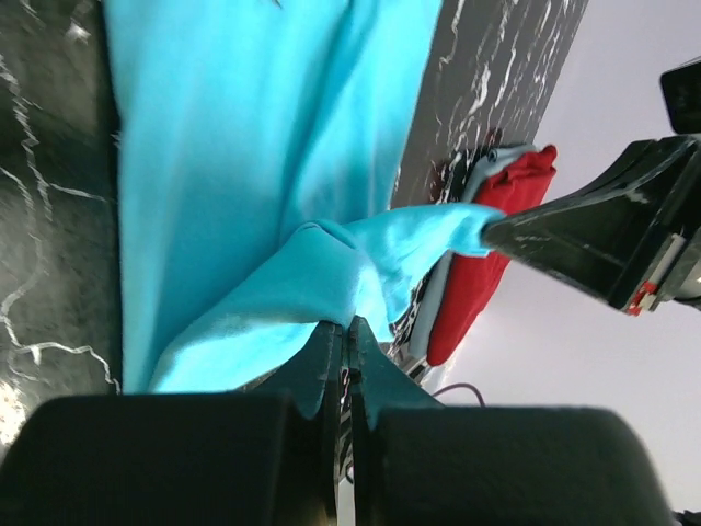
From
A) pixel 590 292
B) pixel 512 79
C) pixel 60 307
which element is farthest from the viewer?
pixel 512 79

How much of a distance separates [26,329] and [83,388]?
43 millimetres

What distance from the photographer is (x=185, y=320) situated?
0.199m

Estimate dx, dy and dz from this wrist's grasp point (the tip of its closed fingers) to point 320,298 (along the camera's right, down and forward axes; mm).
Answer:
(-10, -7, 15)

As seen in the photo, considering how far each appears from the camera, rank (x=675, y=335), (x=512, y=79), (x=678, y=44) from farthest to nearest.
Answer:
(x=675, y=335), (x=678, y=44), (x=512, y=79)

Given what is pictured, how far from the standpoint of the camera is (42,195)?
13.5 centimetres

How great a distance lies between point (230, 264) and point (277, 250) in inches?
1.13

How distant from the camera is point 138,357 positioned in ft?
0.615

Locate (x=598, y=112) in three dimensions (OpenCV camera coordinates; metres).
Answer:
(0.341, -0.214, 0.584)

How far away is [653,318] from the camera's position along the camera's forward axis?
62.9 cm

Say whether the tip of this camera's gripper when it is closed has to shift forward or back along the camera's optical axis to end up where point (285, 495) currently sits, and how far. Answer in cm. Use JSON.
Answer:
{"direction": "back", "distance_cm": 10.9}

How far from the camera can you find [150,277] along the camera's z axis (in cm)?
17.2

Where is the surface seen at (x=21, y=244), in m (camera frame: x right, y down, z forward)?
(-0.107, -0.007, 0.136)

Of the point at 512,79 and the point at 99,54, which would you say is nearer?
the point at 99,54

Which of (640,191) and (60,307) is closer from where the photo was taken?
(60,307)

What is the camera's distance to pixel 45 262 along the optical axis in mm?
144

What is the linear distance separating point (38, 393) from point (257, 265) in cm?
10.5

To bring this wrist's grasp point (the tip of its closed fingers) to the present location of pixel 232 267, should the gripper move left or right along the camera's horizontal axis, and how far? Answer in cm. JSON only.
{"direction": "left", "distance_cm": 5.6}

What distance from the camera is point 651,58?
0.537m

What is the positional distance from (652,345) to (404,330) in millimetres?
410

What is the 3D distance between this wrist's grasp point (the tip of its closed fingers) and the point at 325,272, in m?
0.036

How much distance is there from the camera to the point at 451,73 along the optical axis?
318mm

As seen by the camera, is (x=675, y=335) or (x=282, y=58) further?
(x=675, y=335)

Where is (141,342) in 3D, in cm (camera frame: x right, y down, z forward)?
(-9.1, 3.3, 18.4)

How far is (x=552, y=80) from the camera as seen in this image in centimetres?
54.5

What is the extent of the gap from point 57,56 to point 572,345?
77.3cm

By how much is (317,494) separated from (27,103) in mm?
132
